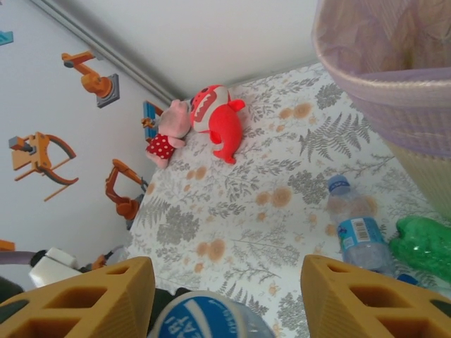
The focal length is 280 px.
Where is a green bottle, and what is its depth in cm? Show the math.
Pixel: (421, 246)
Edges: (417, 269), (436, 221)
Span in pixels = √((436 − 417)² + (269 − 221)²) = 52 px
Physical span ≈ 5.9 cm
Distance from the camera = focal length × physical span / span in pixels = 280 × 5.9 / 52 = 31.8 cm
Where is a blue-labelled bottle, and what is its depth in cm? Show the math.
Pixel: (365, 250)
Edges: (338, 234), (375, 222)
Span in pixels = √((375 − 338)² + (234 − 222)²) = 39 px
Physical span ≈ 4.7 cm
Distance from the camera = focal length × physical span / span in pixels = 280 × 4.7 / 39 = 33.7 cm
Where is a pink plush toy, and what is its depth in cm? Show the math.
Pixel: (174, 126)
Edges: (157, 165), (185, 102)
Span in pixels = √((185 − 157)² + (165 − 102)²) = 69 px
Physical span ≈ 20.1 cm
Distance from the camera = focal length × physical span / span in pixels = 280 × 20.1 / 69 = 81.6 cm
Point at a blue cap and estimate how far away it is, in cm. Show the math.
Pixel: (337, 181)
Edges: (328, 185), (346, 179)
Span in pixels = √((346 − 328)² + (185 − 179)²) = 19 px
Physical span ≈ 2.8 cm
Distance from the camera = focal length × physical span / span in pixels = 280 × 2.8 / 19 = 41.3 cm
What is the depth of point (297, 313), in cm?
41.0
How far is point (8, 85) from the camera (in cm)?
67.9
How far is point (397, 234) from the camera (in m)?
0.335
